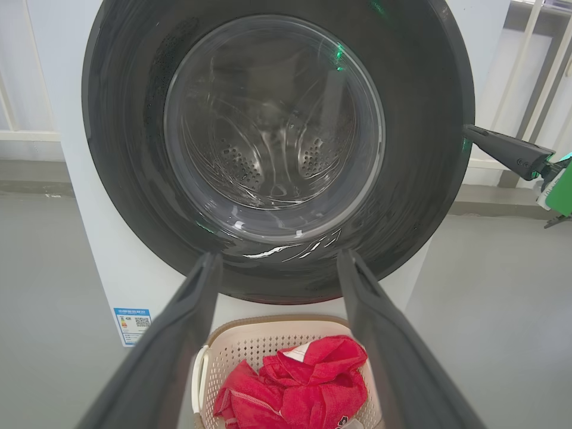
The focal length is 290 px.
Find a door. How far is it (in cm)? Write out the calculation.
Position in the image: (427, 119)
Edge pixels: (90, 152), (469, 152)
Size in pixels = 469 - 90 = 379 px
Actual size ≈ 49.2 cm
Depth = focal length * actual size / size in pixels = 290 * 49.2 / 379 = 37.6 cm
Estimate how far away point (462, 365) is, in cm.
67.7
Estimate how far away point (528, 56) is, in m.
1.33
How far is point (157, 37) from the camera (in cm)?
33.3
